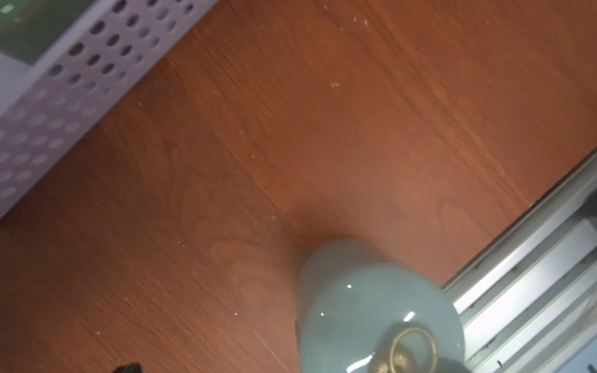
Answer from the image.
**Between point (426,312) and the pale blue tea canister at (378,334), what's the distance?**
approx. 0.02 metres

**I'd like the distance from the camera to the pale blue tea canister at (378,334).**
approx. 0.14 metres

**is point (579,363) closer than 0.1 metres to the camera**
nope

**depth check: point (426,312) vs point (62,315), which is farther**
point (62,315)

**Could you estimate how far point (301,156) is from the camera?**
approx. 0.23 metres

